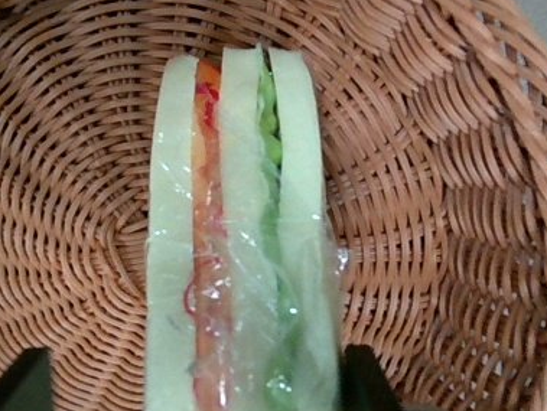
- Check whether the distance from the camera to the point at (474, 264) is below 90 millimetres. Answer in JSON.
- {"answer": false}
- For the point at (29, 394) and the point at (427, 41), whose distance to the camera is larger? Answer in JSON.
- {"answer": "point at (427, 41)"}
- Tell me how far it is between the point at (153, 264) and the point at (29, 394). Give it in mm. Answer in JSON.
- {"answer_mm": 43}
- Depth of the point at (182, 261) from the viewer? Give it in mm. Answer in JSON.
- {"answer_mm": 141}
